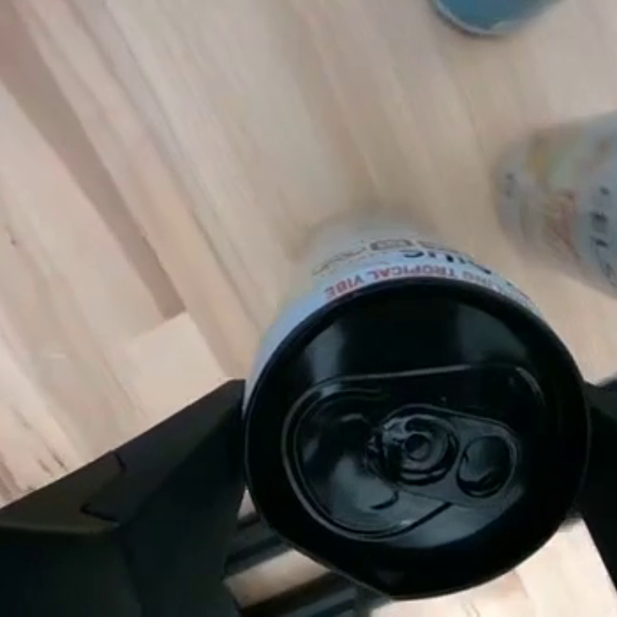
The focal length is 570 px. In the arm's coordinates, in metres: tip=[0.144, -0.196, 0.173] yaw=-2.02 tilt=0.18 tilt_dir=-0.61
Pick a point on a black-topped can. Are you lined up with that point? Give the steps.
Black-topped can: pixel (415, 431)
Where the gripper would land: (413, 398)
Error right in the image ≈ -0.001 m
Error up in the image ≈ 0.000 m
Image right, in the arm's axes = (cos(yaw), sin(yaw)) = (cos(-2.02), sin(-2.02)) = (-0.434, -0.901)
Image up, in the arm's axes = (-sin(yaw), cos(yaw)) = (0.901, -0.434)
Move = error right * image right + error up * image up = -0.001 * (-0.434, -0.901) + 0.000 * (0.901, -0.434) = (0.000, 0.001) m
New position = tip + move = (0.144, -0.196) + (0.000, 0.001) = (0.144, -0.195) m
Length of the move = sqrt(0.000^2 + 0.001^2) = 0.001 m
Lined up (within 0.02 m)? 0.001 < 0.02, so yes
